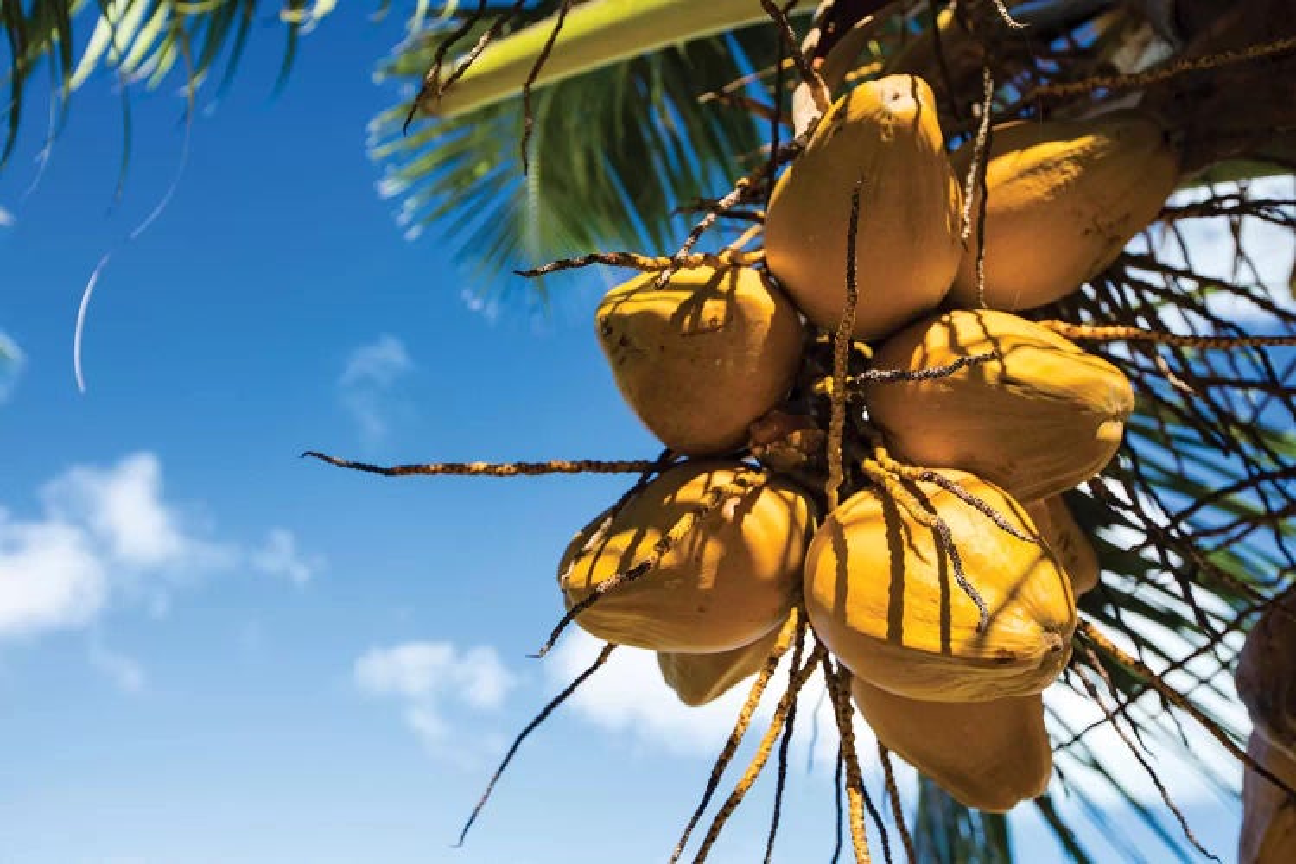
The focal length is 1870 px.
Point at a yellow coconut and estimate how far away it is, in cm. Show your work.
Location: (927, 605)
Endpoints: (809, 553), (1068, 636)
Span in pixels = √((1068 − 809)² + (636 − 553)²) = 272 px
True span ≈ 20.4 cm
Depth = focal length × true span ÷ span in pixels = 1870 × 20.4 ÷ 272 = 140.2 cm
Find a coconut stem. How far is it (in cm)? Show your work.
Location: (489, 467)
Endpoints: (303, 457), (652, 467)
Span in pixels = √((652 − 303)² + (467 − 457)²) = 349 px
True span ≈ 28.4 cm
Depth = focal length × true span ÷ span in pixels = 1870 × 28.4 ÷ 349 = 152.2 cm
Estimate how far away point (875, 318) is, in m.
1.55
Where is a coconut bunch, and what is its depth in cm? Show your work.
Location: (880, 427)
Endpoints: (714, 697), (973, 142)
Span in pixels = √((973 − 714)² + (697 − 142)²) = 612 px
True span ≈ 49.3 cm
Depth = focal length × true span ÷ span in pixels = 1870 × 49.3 ÷ 612 = 150.6 cm
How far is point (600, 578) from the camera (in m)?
1.49
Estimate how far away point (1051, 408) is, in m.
1.47
